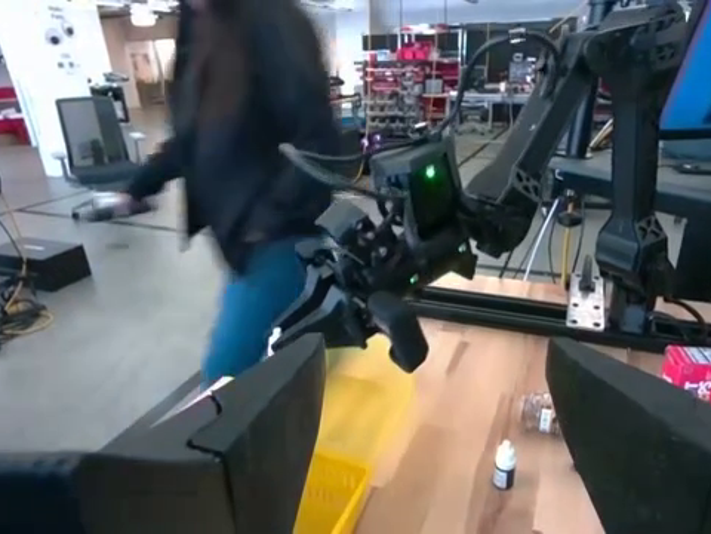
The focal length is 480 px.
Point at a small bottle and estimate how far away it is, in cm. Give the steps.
Location: (502, 479)
Edges: (503, 488), (507, 439)
Apparent size = sqrt((507 - 503)^2 + (488 - 439)^2) = 49 px
True size ≈ 4.6 cm
Distance from the camera = focal length * true size / apparent size = 480 * 4.6 / 49 = 45.1 cm
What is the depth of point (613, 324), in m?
0.66
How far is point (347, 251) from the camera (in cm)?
39.9
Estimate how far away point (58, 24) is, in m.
4.75
